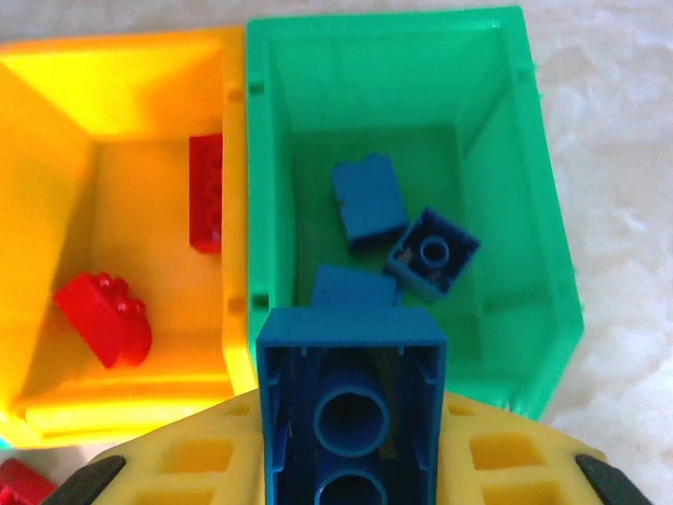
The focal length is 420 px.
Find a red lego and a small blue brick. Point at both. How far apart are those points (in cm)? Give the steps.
Red lego: pixel (108, 318), depth ≈ 19.9 cm
Small blue brick: pixel (374, 218), depth ≈ 20.4 cm
Gap across the image ≈ 13.8 cm
Depth gap = 20.4 - 19.9 = 0.5 cm
Distance = √(gap across the image² + depth gap²) = √(13.8² + 0.5²) = 13.8 cm
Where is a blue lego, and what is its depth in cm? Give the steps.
Position in the image: (351, 374)
Opposite edges: (261, 405), (441, 405)
Size in pixels = 441 - 261 = 180 px
True size ≈ 2.9 cm
Distance = focal length × true size / size in pixels = 420 × 2.9 / 180 = 6.8 cm
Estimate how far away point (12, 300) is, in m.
0.18
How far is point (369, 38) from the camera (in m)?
0.18
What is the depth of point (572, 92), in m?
0.25
